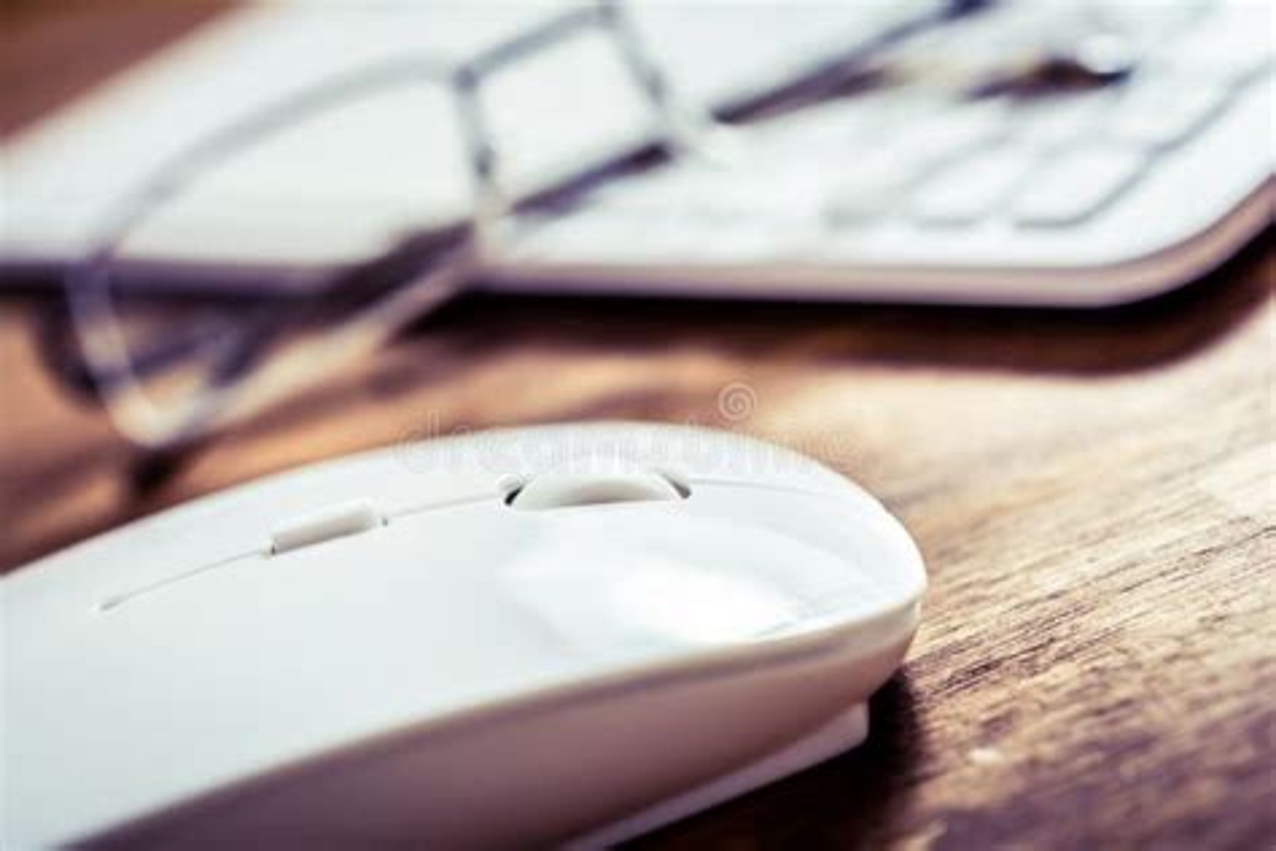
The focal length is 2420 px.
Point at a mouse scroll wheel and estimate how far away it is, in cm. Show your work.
Position in the image: (593, 491)
Edge pixels: (510, 496), (682, 486)
Span in pixels = sqrt((682 - 510)^2 + (496 - 486)^2) = 172 px
True span ≈ 1.8 cm
Distance from the camera = focal length * true span / span in pixels = 2420 * 1.8 / 172 = 25.3 cm
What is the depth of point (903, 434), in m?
0.298
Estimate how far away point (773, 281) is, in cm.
33.3
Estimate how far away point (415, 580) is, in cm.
23.8
